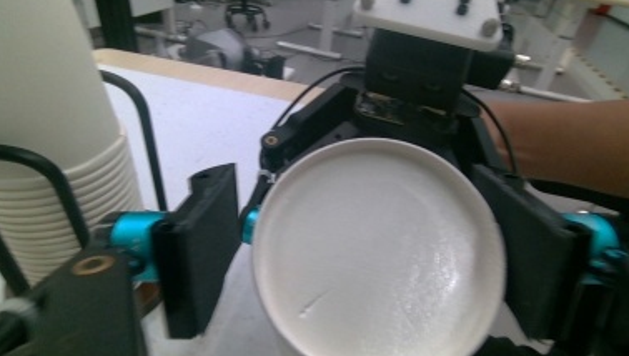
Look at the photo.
I want the one farther from the camera, the cup at <378, 263> or the spot at pixel <70, 102>.
The spot at pixel <70, 102>.

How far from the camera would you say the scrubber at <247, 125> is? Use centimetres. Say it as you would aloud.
Not found.

The spot at pixel <465, 343> or the spot at pixel <463, 113>, which one's closer?
The spot at pixel <465, 343>.

